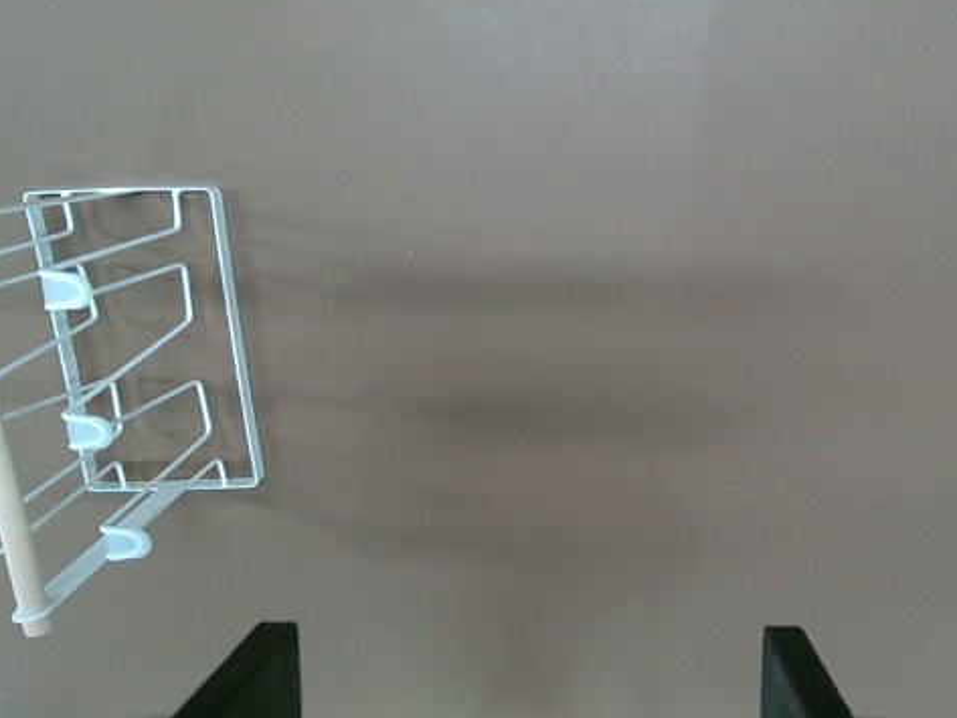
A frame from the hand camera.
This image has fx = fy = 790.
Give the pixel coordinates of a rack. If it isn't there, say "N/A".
(x=81, y=431)
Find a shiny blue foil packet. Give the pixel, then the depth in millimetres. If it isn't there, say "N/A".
N/A
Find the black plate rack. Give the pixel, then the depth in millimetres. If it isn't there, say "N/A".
N/A
